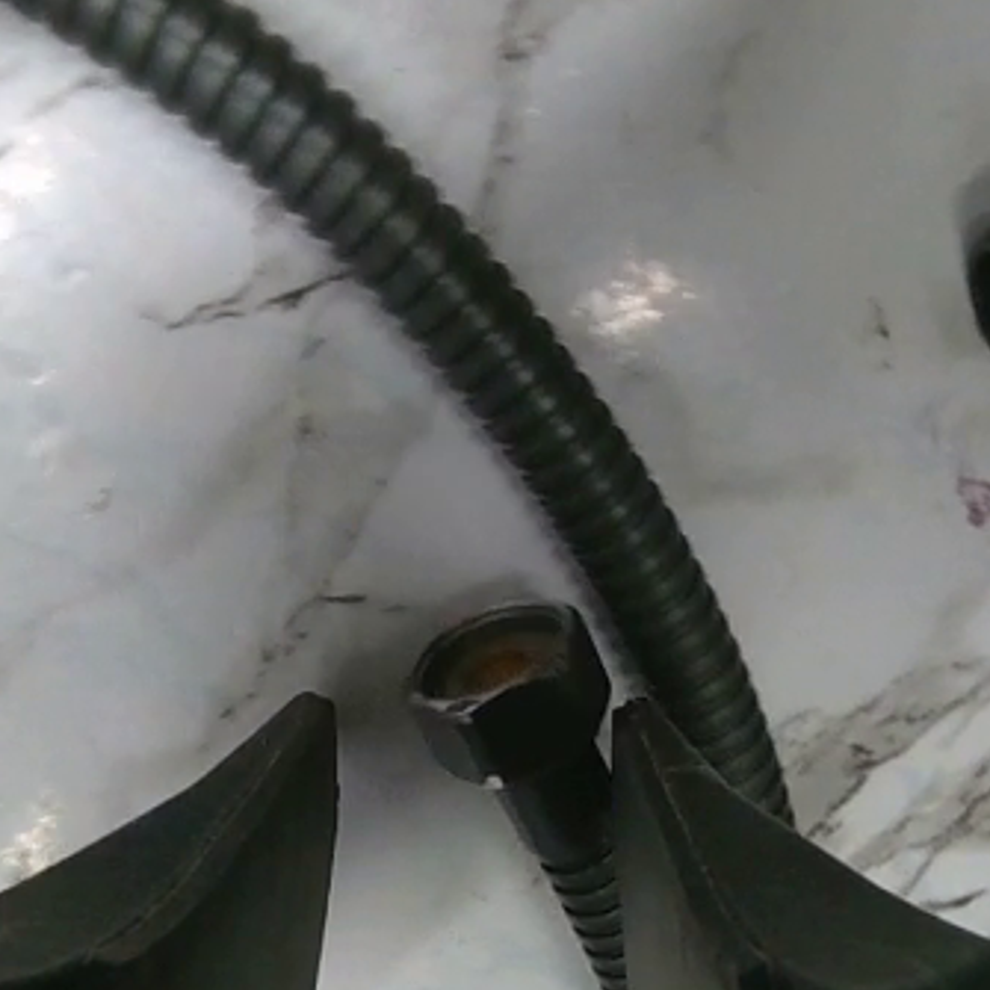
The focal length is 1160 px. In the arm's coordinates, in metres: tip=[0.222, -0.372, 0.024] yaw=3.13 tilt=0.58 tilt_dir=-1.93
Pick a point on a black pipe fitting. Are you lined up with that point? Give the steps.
Black pipe fitting: at (506, 693)
Spot straight below the gripper: (475, 718)
Gap right in the image ≈ 0.002 m
Gap up in the image ≈ 0.010 m
Image right, in the arm's axes = (cos(yaw), sin(yaw)) = (cos(3.13), sin(3.13)) = (-1.000, 0.012)
Image up, in the arm's axes = (-sin(yaw), cos(yaw)) = (-0.012, -1.000)
Move = gap right × image right + gap up × image up = 0.002 × (-1.000, 0.012) + 0.010 × (-0.012, -1.000) = (-0.002, -0.010) m
Goal = tip + move = (0.222, -0.372) + (-0.002, -0.010) = (0.220, -0.382) m
Distance to move = √((-0.002)² + (-0.010)²) = 0.010 m
Lined up (within 0.02 m)? 0.010 < 0.02, so yes
